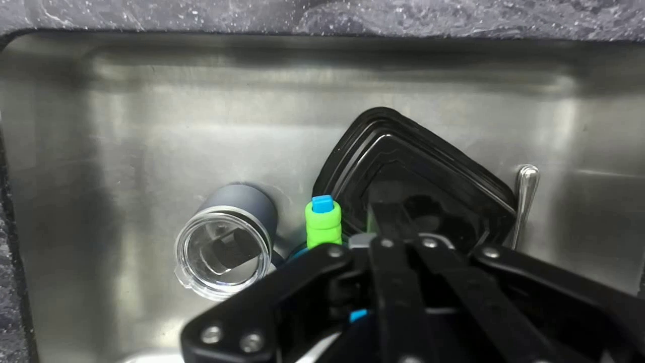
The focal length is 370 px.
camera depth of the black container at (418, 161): 380mm
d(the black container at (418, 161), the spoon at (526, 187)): 140mm
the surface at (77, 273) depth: 391mm
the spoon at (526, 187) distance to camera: 418mm
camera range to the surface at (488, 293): 93mm
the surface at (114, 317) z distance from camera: 450mm
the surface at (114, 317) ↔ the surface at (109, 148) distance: 207mm
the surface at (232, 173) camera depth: 439mm
